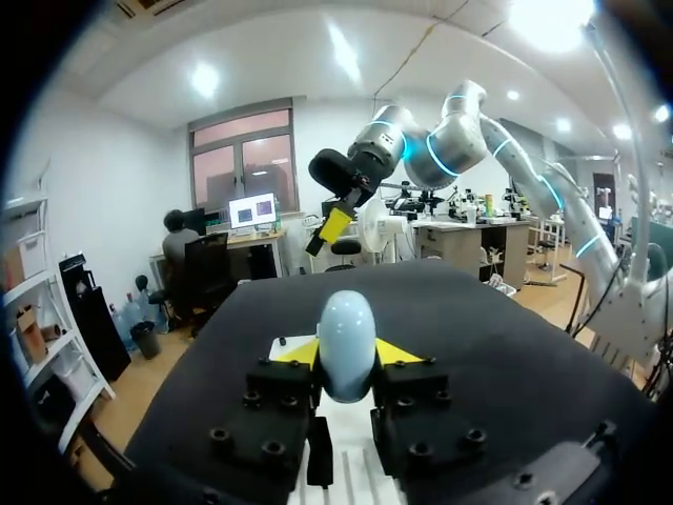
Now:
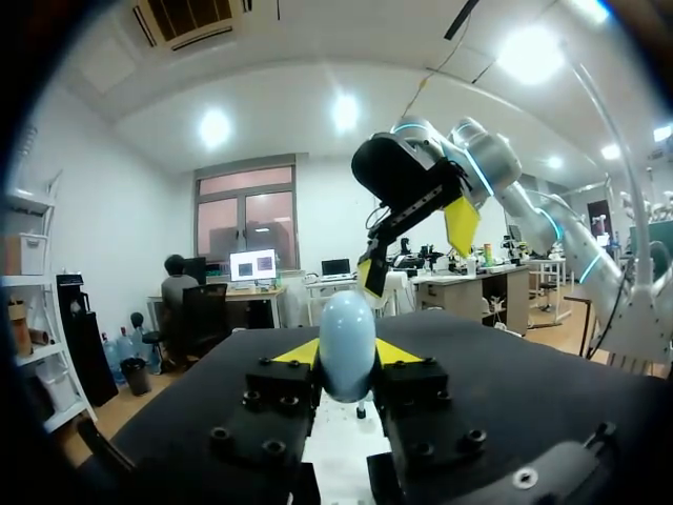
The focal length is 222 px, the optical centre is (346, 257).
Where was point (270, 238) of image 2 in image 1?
[269, 181]
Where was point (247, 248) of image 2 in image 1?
[246, 194]
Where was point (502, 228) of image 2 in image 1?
[504, 181]
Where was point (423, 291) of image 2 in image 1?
[422, 235]
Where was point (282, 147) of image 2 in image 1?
[278, 92]
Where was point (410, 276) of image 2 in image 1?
[410, 219]
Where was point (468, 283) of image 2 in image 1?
[467, 232]
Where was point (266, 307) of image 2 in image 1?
[267, 252]
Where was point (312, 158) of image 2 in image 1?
[310, 100]
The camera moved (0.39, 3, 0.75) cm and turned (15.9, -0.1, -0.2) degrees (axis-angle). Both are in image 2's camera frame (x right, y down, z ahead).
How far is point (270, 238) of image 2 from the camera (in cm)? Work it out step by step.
Match in image 1: (269, 181)
Lens distortion: too large to triangulate
Depth by eye ≈ 285.6 cm
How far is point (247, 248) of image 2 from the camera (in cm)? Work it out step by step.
Match in image 1: (246, 194)
Lens distortion: too large to triangulate
Depth by eye ≈ 282.3 cm
